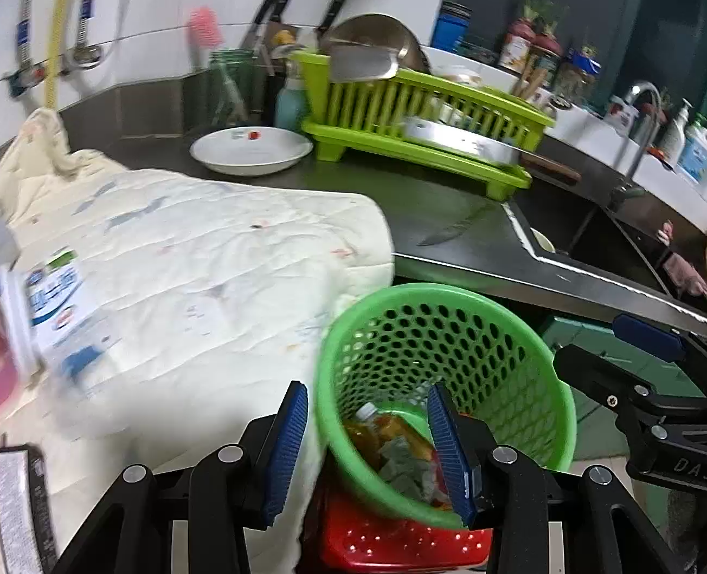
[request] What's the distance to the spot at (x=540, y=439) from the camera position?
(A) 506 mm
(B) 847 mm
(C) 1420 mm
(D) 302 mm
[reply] (D) 302 mm
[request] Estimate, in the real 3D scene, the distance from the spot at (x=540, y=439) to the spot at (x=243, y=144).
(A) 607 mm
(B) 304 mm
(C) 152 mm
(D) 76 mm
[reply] (A) 607 mm
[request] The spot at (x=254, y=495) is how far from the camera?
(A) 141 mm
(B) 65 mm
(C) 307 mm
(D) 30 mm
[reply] (B) 65 mm
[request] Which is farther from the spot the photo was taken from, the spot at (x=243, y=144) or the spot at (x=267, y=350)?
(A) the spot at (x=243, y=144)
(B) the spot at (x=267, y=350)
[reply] (A) the spot at (x=243, y=144)
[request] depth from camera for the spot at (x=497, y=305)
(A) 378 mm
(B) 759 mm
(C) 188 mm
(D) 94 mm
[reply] (A) 378 mm
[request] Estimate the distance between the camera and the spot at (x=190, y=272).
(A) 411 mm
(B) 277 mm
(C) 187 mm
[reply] (B) 277 mm
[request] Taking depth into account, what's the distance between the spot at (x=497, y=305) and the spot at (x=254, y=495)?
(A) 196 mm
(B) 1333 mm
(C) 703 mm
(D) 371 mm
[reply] (D) 371 mm
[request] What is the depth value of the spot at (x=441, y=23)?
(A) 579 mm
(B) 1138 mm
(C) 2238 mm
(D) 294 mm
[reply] (A) 579 mm
